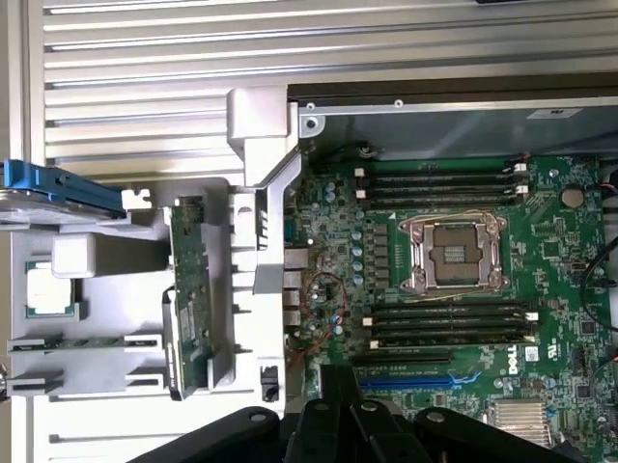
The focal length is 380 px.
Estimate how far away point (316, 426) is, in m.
0.095
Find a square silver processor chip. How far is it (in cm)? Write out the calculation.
Position in the image: (48, 289)
Opposite edges: (50, 262), (51, 315)
Size in the image = √((51 - 50)² + (315 - 262)²) = 53 px
Real size ≈ 5.1 cm
Depth = focal length · real size / size in the image = 380 · 5.1 / 53 = 36.6 cm
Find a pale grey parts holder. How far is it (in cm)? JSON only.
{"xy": [97, 260], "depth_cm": 24.0}
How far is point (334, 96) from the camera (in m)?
0.216
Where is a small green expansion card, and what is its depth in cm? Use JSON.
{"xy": [189, 289], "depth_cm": 31.2}
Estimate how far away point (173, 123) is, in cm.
38.9
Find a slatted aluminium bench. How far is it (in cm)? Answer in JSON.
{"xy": [145, 68], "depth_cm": 39.4}
